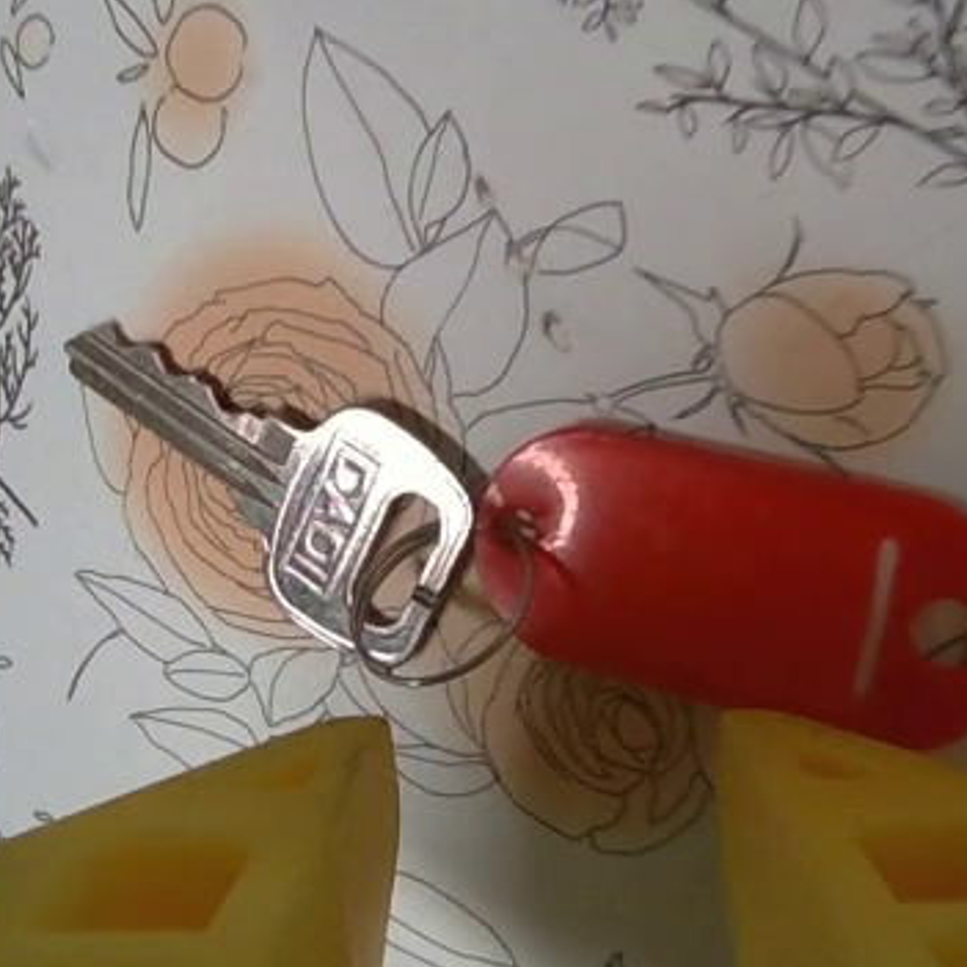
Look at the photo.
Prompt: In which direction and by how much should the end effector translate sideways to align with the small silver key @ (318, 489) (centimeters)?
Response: 2.4 cm left, roughly.

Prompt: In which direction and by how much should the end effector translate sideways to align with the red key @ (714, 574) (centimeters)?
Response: 1.4 cm right, roughly.

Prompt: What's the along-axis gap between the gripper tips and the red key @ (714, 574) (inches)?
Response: 0.3 in.

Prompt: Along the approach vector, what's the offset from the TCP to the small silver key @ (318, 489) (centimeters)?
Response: It's 2.5 cm.

